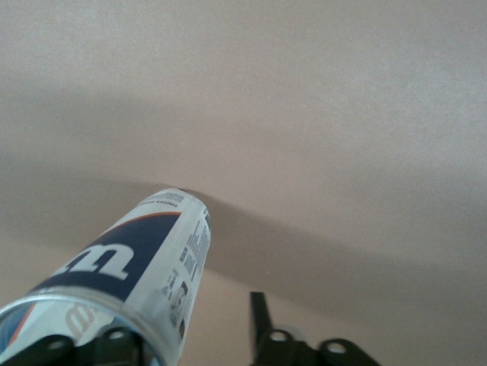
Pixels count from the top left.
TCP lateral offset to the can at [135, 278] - Left by 26 millimetres.
